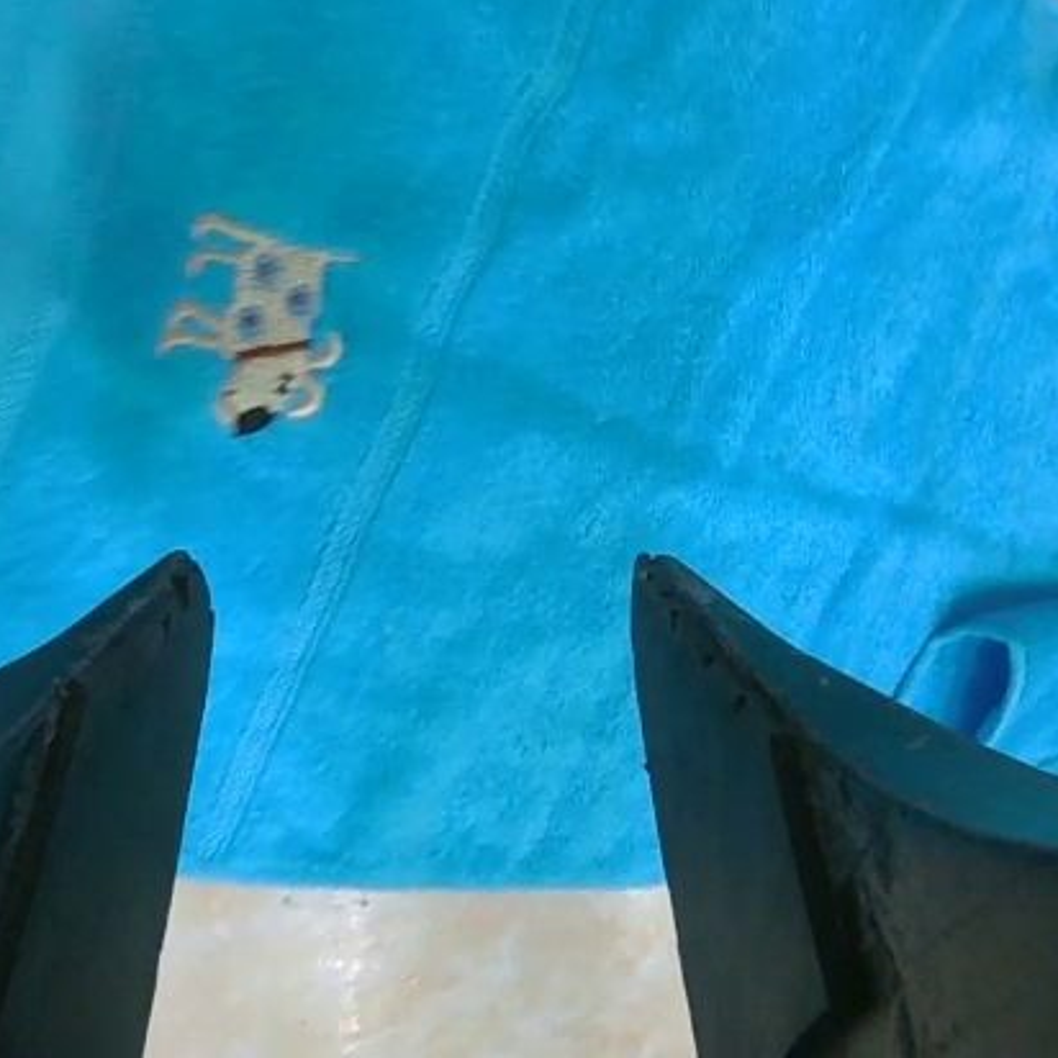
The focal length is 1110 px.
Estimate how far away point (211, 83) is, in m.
0.189
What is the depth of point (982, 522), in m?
0.320
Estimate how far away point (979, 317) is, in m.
0.288
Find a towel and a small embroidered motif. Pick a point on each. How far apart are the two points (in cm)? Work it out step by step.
Towel: at (540, 209), depth ≈ 22.3 cm
Small embroidered motif: at (260, 327), depth ≈ 20.8 cm
Offset in the image plane ≈ 6.0 cm
Depth offset = 22.3 - 20.8 = 1.5 cm
Total distance = sqrt(offset in the image plane^2 + depth offset^2) = sqrt(6.0^2 + 1.5^2) = 6.2 cm
